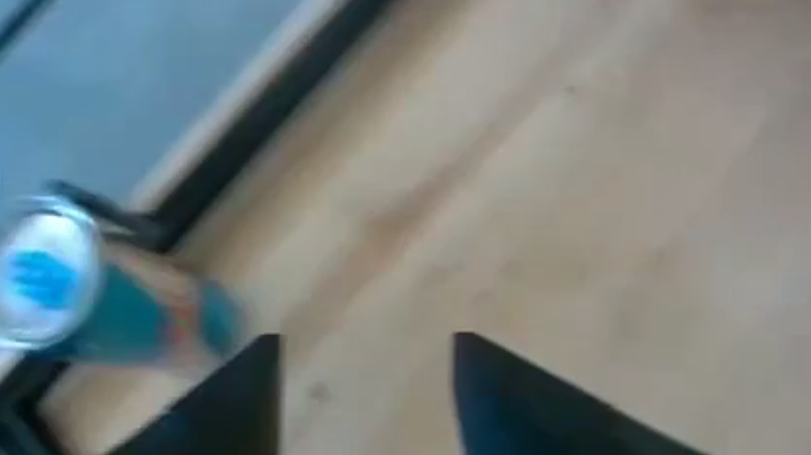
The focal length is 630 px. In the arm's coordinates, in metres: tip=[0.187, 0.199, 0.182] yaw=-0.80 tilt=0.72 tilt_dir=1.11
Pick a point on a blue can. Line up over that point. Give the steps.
Blue can: at (88, 296)
Where the gripper would land: (457, 428)
Error right in the image ≈ -0.104 m
Error up in the image ≈ 0.035 m
Image right, in the arm's axes = (cos(yaw), sin(yaw)) = (cos(-0.80), sin(-0.80)) = (0.697, -0.717)
Image up, in the arm's axes = (-sin(yaw), cos(yaw)) = (0.717, 0.697)
Move = error right × image right + error up × image up = -0.104 × (0.697, -0.717) + 0.035 × (0.717, 0.697) = (-0.047, 0.099) m
New position = tip + move = (0.187, 0.199) + (-0.047, 0.099) = (0.140, 0.298) m
Length of the move = √((-0.047)² + 0.099²) = 0.110 m
Lined up to begin with (within 0.02 m)? 0.110 ≥ 0.02, so no
